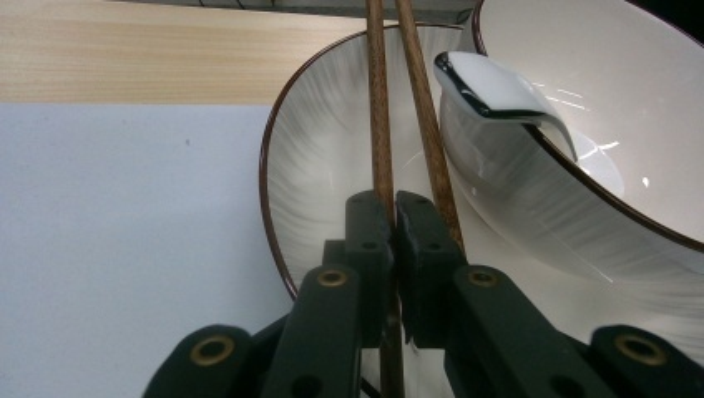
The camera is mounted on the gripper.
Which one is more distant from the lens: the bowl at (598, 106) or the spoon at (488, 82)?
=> bowl
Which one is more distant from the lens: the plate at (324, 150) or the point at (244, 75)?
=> point at (244, 75)
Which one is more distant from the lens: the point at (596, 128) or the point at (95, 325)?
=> point at (596, 128)
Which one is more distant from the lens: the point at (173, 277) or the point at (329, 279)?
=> point at (173, 277)
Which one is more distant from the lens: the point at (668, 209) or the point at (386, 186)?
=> point at (668, 209)
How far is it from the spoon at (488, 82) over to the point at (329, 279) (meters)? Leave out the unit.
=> 0.050
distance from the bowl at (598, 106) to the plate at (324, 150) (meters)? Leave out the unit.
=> 0.114
